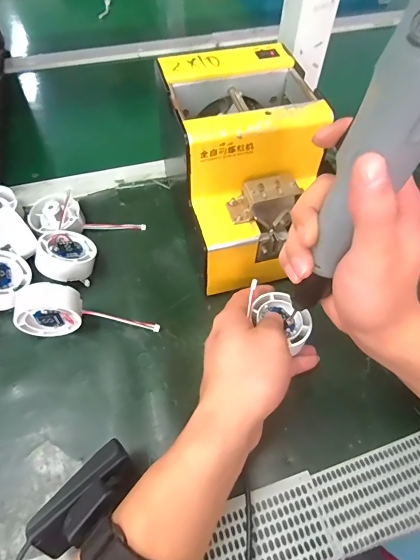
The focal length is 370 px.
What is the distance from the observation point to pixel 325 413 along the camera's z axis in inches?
12.34

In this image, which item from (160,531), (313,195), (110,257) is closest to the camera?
(160,531)

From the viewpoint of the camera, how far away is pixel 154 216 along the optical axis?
0.432 m

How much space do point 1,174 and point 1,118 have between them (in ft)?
0.451

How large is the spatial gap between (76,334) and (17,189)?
0.223 metres

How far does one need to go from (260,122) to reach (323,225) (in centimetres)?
11.8

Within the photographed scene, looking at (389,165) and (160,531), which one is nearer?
(389,165)

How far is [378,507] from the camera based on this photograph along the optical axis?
271 mm

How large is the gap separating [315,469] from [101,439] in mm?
169

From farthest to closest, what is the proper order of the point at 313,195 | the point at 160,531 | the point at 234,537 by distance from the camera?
1. the point at 234,537
2. the point at 313,195
3. the point at 160,531

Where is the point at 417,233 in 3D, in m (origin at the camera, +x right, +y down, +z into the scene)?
(0.115, -0.026, 0.208)

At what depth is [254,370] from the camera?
23.9 centimetres

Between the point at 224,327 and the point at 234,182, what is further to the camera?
the point at 234,182

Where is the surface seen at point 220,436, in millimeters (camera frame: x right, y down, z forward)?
(6, 92, 220)

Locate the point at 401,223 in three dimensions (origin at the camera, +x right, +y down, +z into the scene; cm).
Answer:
(10.2, -3.0, 19.9)

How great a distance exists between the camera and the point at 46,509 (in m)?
0.236

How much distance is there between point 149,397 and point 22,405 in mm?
108

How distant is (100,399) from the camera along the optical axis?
0.312 m

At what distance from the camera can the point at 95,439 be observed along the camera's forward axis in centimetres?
29.4

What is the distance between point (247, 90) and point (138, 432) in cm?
31.8

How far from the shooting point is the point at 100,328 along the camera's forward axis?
1.143ft

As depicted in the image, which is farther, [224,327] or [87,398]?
[87,398]

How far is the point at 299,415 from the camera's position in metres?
0.312
